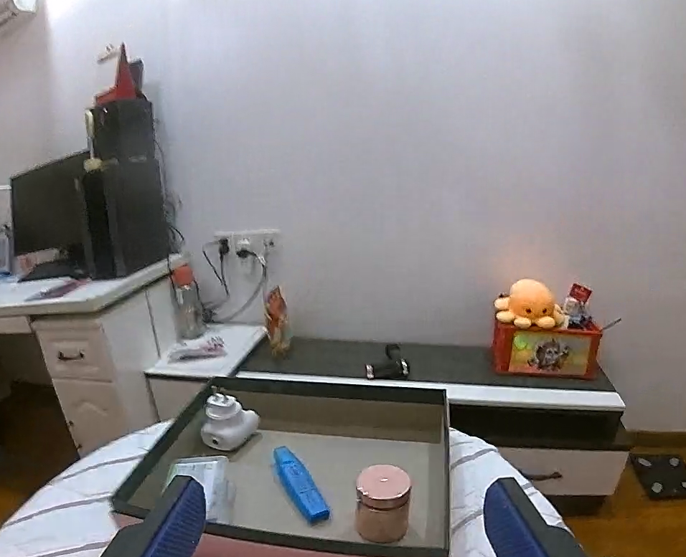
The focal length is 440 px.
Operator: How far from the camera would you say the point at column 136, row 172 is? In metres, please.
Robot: 1.320 m
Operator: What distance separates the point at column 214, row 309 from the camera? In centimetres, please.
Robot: 160.7 cm
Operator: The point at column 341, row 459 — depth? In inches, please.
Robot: 17.0 in
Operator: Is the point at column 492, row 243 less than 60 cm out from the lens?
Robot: no
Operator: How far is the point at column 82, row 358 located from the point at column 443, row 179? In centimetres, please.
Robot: 122.8 cm
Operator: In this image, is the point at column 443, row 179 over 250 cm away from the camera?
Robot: no
